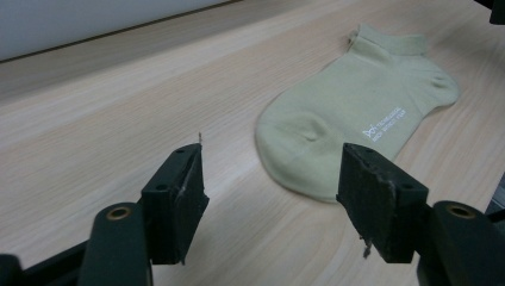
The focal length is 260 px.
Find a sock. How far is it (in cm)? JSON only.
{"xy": [362, 104], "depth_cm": 19.2}
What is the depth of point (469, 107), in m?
0.214
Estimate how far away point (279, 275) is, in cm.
11.7
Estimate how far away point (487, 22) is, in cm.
31.7
